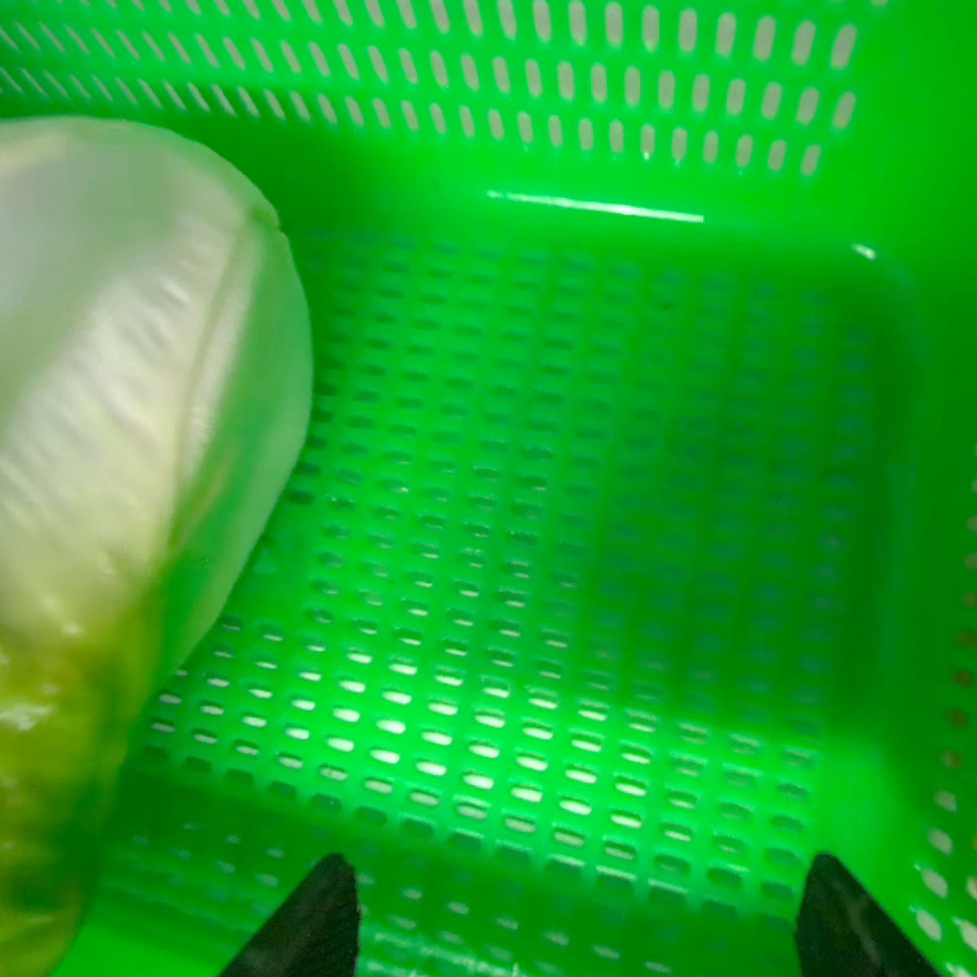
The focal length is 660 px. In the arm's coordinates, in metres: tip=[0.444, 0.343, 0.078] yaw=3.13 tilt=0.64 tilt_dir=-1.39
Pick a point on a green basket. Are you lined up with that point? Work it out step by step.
Green basket: at (646, 80)
Spot straight below the gripper: (612, 791)
Gap right in the image ≈ 0.010 m
Gap up in the image ≈ 0.144 m
Image right, in the arm's axes = (cos(yaw), sin(yaw)) = (cos(3.13), sin(3.13)) = (-1.000, 0.012)
Image up, in the arm's axes = (-sin(yaw), cos(yaw)) = (-0.012, -1.000)
Move = gap right × image right + gap up × image up = 0.010 × (-1.000, 0.012) + 0.144 × (-0.012, -1.000) = (-0.012, -0.144) m
Goal = tip + move = (0.444, 0.343) + (-0.012, -0.144) = (0.432, 0.199) m
Length of the move = √((-0.012)² + (-0.144)²) = 0.144 m
Lined up (within 0.02 m)? 0.144 ≥ 0.02, so no
